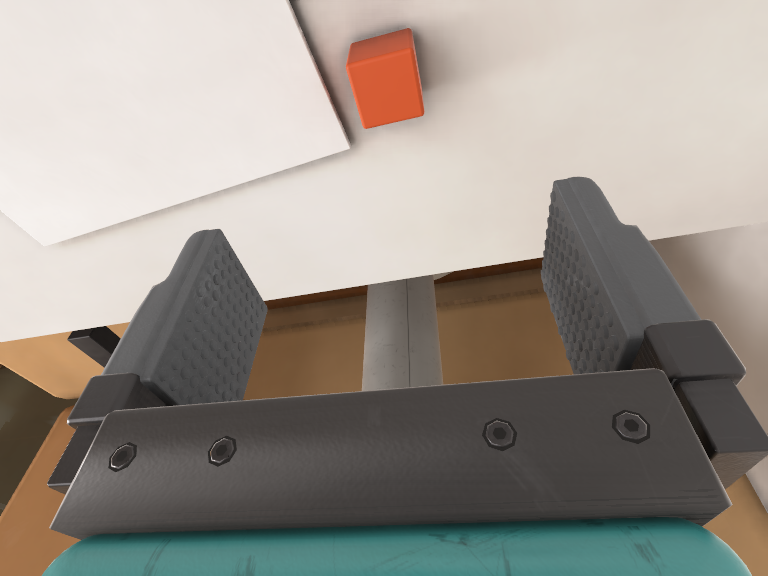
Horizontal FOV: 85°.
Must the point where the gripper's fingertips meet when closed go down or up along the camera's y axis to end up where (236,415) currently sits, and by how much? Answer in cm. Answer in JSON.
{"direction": "down", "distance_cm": 3.2}

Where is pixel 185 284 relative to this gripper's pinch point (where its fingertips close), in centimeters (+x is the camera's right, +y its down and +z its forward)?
(-5.3, 1.0, -2.2)

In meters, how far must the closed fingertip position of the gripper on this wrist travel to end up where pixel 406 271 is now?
0.221

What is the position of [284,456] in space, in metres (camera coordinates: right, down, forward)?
(-0.015, 0.026, 0.064)

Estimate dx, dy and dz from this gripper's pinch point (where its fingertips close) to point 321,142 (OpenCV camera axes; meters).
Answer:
(-0.040, -0.080, 0.128)

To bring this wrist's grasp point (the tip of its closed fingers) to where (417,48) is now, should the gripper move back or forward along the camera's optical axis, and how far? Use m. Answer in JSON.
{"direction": "forward", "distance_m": 0.096}

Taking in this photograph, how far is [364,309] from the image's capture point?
1.496 meters

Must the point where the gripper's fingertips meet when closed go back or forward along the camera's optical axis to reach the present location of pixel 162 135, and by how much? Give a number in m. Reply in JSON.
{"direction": "forward", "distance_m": 0.127}

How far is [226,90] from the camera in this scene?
23.7cm

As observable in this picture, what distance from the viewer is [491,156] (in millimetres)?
273

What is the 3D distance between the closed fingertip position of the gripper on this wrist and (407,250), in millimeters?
205

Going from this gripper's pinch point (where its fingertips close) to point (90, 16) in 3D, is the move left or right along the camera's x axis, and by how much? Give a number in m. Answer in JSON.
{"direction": "left", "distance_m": 0.151}

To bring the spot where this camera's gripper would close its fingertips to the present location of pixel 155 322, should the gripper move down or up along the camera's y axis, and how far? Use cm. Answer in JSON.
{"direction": "down", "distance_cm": 1.9}

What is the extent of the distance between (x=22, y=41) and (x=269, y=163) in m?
0.137

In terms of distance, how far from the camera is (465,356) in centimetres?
129.0

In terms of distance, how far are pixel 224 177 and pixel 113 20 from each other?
0.096m

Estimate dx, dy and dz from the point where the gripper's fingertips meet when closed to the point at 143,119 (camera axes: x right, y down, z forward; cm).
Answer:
(-14.6, -9.1, 11.9)

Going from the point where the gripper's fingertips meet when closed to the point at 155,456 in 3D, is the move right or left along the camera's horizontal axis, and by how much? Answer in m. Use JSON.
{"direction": "left", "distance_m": 0.039}

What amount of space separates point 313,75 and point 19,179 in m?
0.219

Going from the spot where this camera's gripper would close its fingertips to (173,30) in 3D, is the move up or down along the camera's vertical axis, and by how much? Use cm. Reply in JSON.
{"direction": "up", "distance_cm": 12.3}
